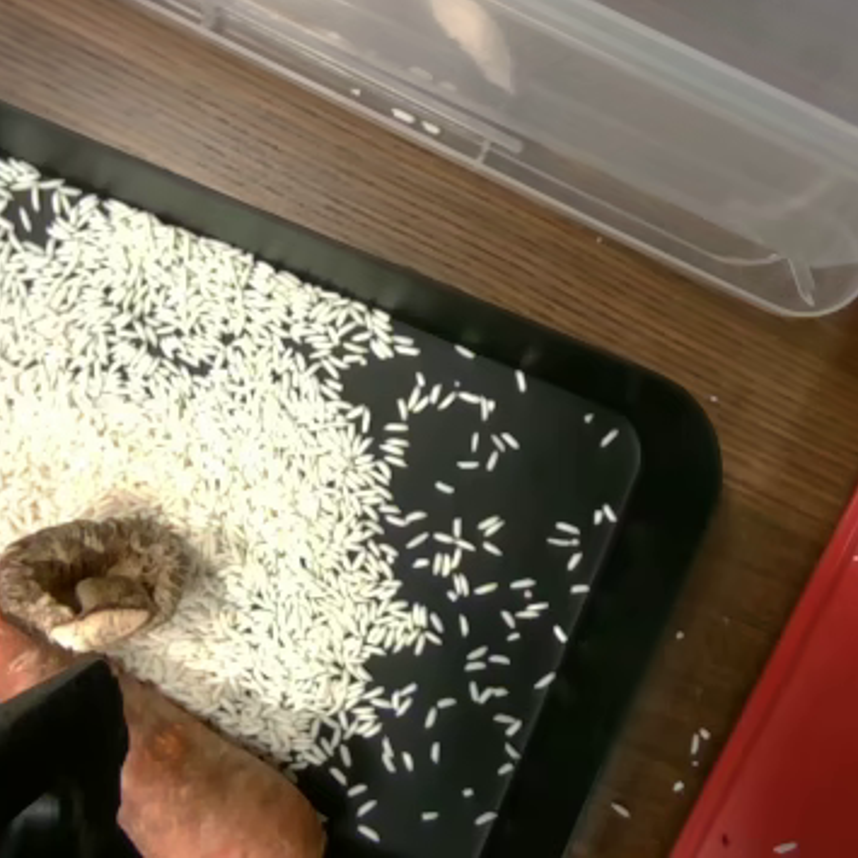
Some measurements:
<question>Give me the depth of the black tray at (668, 472). (in meters) Number only.</question>
<answer>0.235</answer>
<question>can u tell if the black tray at (668, 472) is left or right of gripper</question>
<answer>right</answer>
